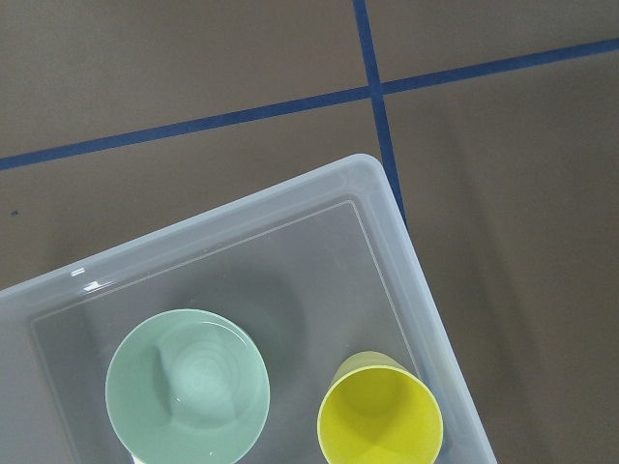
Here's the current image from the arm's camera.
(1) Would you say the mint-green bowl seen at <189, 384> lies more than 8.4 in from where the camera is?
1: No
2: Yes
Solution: 2
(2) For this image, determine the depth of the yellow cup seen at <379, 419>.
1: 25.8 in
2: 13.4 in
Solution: 2
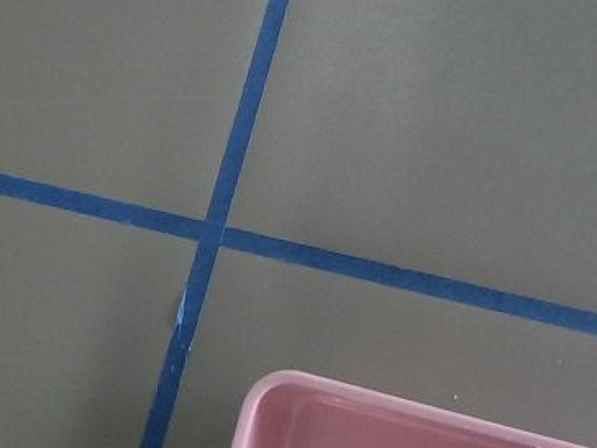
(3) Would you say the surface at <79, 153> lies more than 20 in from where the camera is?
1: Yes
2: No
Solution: 2
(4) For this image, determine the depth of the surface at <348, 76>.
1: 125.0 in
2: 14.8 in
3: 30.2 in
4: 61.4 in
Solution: 2
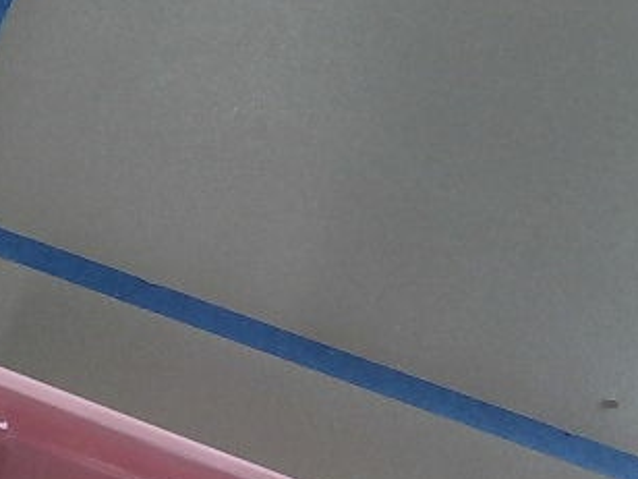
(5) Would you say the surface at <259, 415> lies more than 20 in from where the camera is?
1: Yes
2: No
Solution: 2
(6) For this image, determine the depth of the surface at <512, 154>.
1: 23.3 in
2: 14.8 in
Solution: 2
